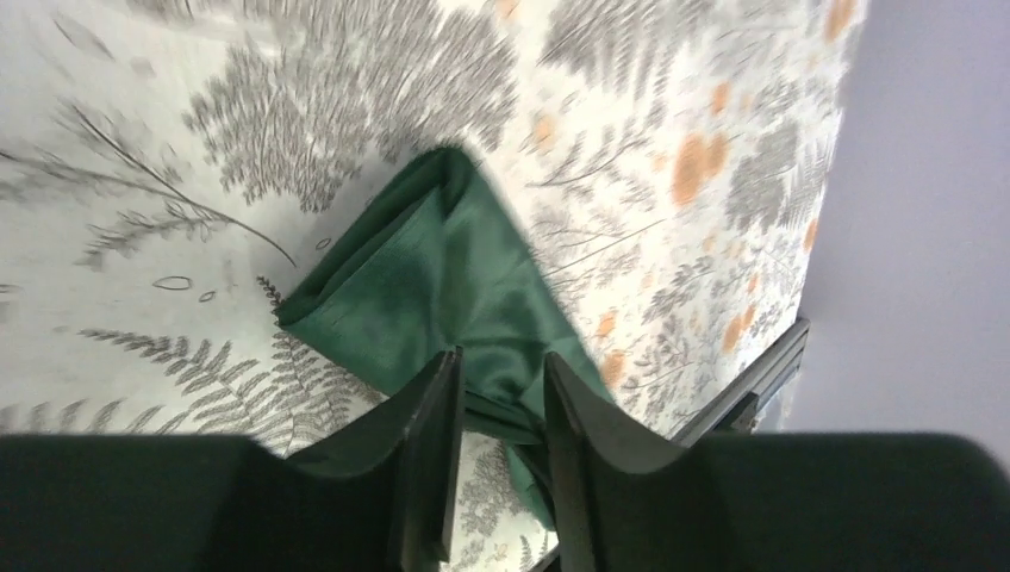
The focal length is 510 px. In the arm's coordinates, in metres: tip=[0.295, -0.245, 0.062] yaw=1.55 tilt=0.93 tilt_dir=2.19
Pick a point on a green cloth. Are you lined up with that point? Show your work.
Green cloth: at (425, 285)
Going straight down, the gripper lands at: (393, 306)
Gap right in the picture: about 0.014 m
Gap up in the picture: about 0.004 m
Picture right, in the arm's axes = (cos(yaw), sin(yaw)) = (cos(1.55), sin(1.55)) = (0.021, 1.000)
Picture up, in the arm's axes = (-sin(yaw), cos(yaw)) = (-1.000, 0.021)
Move = gap right * picture right + gap up * picture up = 0.014 * (0.021, 1.000) + 0.004 * (-1.000, 0.021) = (-0.004, 0.014) m
Target = tip + move = (0.295, -0.245) + (-0.004, 0.014) = (0.291, -0.231) m
Distance to move = sqrt((-0.004)^2 + 0.014^2) = 0.015 m
Lined up (within 0.02 m)? 0.015 < 0.02, so yes
